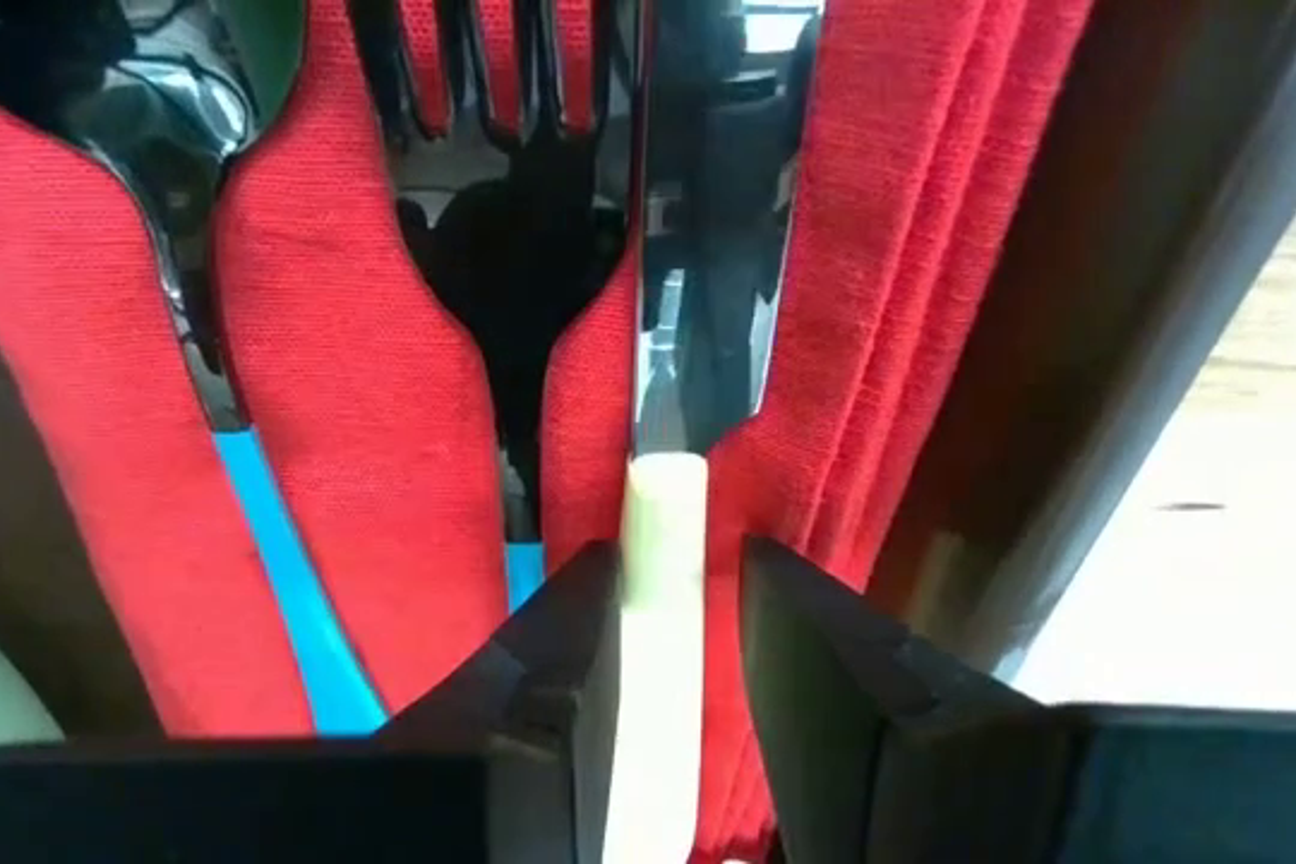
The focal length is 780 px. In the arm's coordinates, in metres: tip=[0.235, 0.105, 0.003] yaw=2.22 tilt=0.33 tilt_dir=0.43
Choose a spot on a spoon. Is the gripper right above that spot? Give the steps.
Spoon: at (154, 121)
Where the gripper would land: (675, 567)
Gap right in the picture ~ -0.056 m
Gap up in the picture ~ 0.059 m
Picture right, in the arm's axes = (cos(yaw), sin(yaw)) = (cos(2.22), sin(2.22)) = (-0.605, 0.797)
Picture up, in the arm's axes = (-sin(yaw), cos(yaw)) = (-0.797, -0.605)
Move = gap right * picture right + gap up * picture up = -0.056 * (-0.605, 0.797) + 0.059 * (-0.797, -0.605) = (-0.013, -0.080) m
New position = tip + move = (0.235, 0.105) + (-0.013, -0.080) = (0.222, 0.025) m
Length of the move = sqrt((-0.013)**2 + (-0.080)**2) = 0.081 m
Lined up (within 0.02 m)? 0.081 >= 0.02, so no
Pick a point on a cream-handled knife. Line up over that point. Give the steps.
Cream-handled knife: at (663, 517)
Where the gripper would land: (675, 567)
Gap right in the picture ~ -0.002 m
Gap up in the picture ~ 0.010 m
Picture right, in the arm's axes = (cos(yaw), sin(yaw)) = (cos(2.22), sin(2.22)) = (-0.605, 0.797)
Picture up, in the arm's axes = (-sin(yaw), cos(yaw)) = (-0.797, -0.605)
Move = gap right * picture right + gap up * picture up = -0.002 * (-0.605, 0.797) + 0.010 * (-0.797, -0.605) = (-0.007, -0.008) m
New position = tip + move = (0.235, 0.105) + (-0.007, -0.008) = (0.228, 0.097) m
Length of the move = sqrt((-0.007)**2 + (-0.008)**2) = 0.011 m
Lined up to begin with (within 0.02 m)? 0.011 < 0.02, so yes
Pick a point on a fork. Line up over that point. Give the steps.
Fork: at (466, 145)
Where the gripper would land: (675, 567)
Gap right in the picture ~ -0.024 m
Gap up in the picture ~ 0.056 m
Picture right, in the arm's axes = (cos(yaw), sin(yaw)) = (cos(2.22), sin(2.22)) = (-0.605, 0.797)
Picture up, in the arm's axes = (-sin(yaw), cos(yaw)) = (-0.797, -0.605)
Move = gap right * picture right + gap up * picture up = -0.024 * (-0.605, 0.797) + 0.056 * (-0.797, -0.605) = (-0.030, -0.053) m
New position = tip + move = (0.235, 0.105) + (-0.030, -0.053) = (0.205, 0.052) m
Length of the move = sqrt((-0.030)**2 + (-0.053)**2) = 0.061 m
Lined up to begin with (within 0.02 m)? 0.061 >= 0.02, so no
